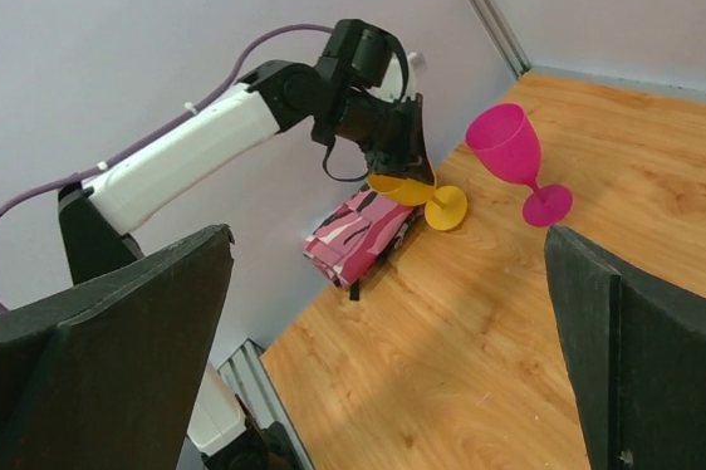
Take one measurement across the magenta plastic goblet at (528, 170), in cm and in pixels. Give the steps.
Real size ~ 18.7 cm
Endpoints: (483, 112), (564, 216)
Size in pixels = sqrt((564 - 483)**2 + (216 - 112)**2) = 132 px
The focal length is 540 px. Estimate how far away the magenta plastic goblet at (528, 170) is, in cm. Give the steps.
Distance from the camera = focal length * real size / size in pixels = 540 * 18.7 / 132 = 76.5 cm
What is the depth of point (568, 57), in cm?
94.9
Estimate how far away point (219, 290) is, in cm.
13.9
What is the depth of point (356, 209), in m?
0.909
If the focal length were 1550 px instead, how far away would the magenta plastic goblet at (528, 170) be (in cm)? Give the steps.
Distance from the camera = focal length * real size / size in pixels = 1550 * 18.7 / 132 = 219.6 cm
